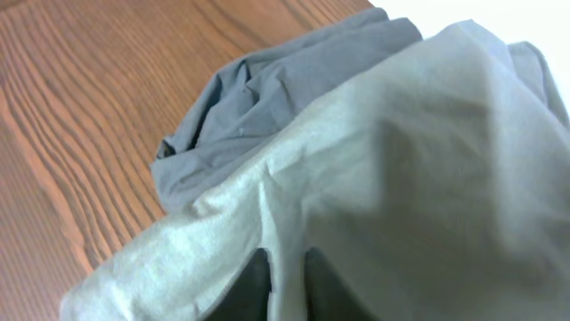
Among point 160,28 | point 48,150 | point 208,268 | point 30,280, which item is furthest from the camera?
point 160,28

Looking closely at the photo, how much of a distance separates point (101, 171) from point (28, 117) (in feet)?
0.280

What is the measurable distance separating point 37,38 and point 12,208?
16.1cm

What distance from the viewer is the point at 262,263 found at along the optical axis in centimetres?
8.0

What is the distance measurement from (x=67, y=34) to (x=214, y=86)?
0.171m

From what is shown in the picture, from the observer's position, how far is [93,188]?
8.92 inches

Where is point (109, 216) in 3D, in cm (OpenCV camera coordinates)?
(-13.6, 4.2, 22.0)

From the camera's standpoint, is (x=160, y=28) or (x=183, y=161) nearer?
(x=183, y=161)

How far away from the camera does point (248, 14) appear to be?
0.959 ft

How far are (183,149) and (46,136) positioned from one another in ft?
0.394

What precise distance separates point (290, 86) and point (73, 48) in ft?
0.694

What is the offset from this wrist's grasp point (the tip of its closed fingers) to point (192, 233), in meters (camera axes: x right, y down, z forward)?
(-0.057, 0.011, 0.084)

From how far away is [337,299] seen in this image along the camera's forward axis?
0.061 metres

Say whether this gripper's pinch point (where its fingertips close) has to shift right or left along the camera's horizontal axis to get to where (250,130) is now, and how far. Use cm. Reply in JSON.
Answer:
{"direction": "left", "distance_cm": 2.7}

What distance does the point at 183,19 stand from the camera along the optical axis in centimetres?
28.6

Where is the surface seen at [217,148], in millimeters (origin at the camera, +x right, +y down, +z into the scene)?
(-51, -9, 213)

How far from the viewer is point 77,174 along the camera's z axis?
0.754 ft

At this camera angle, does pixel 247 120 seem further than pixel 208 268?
Yes

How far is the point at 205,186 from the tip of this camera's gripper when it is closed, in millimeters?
120

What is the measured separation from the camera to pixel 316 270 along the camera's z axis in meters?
0.075

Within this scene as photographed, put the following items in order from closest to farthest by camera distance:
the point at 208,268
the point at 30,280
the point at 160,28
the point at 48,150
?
the point at 208,268 < the point at 30,280 < the point at 48,150 < the point at 160,28

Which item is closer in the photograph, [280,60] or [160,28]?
[280,60]

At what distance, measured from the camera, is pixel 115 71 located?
0.262m

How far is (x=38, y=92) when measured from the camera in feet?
0.824

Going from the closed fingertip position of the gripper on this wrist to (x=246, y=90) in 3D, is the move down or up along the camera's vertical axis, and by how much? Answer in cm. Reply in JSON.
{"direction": "up", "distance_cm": 8.9}

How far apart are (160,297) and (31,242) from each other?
118 millimetres

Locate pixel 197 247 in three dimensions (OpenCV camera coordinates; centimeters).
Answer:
(-5.5, 5.3, 17.8)
